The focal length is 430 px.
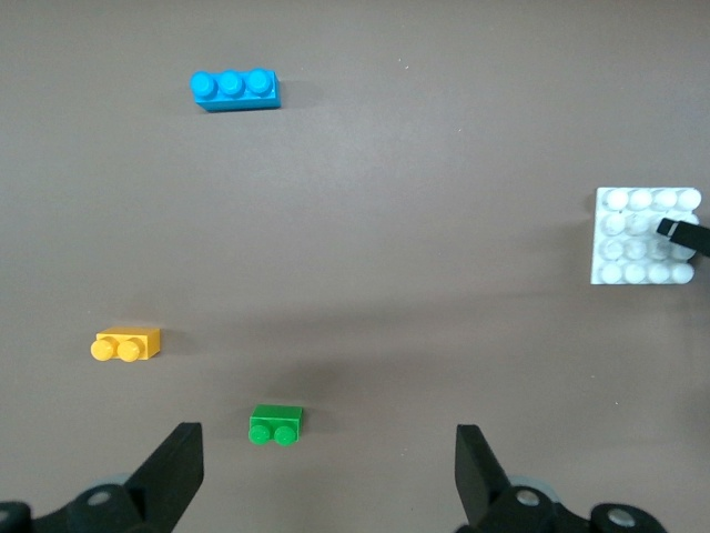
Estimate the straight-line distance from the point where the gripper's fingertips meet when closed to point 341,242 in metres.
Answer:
0.406

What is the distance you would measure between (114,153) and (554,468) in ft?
2.385

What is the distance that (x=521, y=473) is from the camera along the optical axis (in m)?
0.606

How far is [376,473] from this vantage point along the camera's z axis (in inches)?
23.63

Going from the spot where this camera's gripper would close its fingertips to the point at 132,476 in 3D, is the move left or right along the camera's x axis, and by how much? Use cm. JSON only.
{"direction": "left", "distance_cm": 5.2}

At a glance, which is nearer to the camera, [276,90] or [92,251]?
[276,90]

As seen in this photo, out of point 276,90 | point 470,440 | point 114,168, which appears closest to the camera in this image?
point 470,440

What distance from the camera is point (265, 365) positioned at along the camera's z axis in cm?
57.5

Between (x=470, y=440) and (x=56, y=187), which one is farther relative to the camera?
(x=56, y=187)

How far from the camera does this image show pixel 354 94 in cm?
53.5

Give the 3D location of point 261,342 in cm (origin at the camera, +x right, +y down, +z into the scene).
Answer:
(-12.9, 9.5, 57.1)

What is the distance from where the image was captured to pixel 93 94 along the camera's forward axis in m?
0.525

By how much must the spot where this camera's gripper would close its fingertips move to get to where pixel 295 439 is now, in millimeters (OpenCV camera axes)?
(-69, 149, 376)

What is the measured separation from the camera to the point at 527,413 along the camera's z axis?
595 millimetres

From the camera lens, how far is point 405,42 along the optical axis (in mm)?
528

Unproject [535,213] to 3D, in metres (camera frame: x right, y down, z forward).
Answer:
(0.231, -0.075, 0.561)

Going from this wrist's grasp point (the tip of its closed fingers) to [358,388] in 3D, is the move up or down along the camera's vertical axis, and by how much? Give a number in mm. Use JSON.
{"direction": "down", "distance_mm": 96}

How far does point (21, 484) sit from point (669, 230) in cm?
91.2

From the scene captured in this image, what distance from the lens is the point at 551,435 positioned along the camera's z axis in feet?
1.970

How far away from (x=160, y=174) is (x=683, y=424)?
79.0 cm

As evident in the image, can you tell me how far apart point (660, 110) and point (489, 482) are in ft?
2.029

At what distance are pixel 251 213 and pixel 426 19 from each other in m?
0.324

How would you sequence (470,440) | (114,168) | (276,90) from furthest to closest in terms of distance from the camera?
(114,168)
(276,90)
(470,440)

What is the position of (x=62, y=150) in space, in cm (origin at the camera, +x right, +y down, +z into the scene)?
(-36.9, -15.1, 53.2)

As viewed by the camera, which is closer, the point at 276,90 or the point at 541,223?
the point at 276,90

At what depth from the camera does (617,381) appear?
59.3 cm

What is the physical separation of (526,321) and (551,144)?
0.233 meters
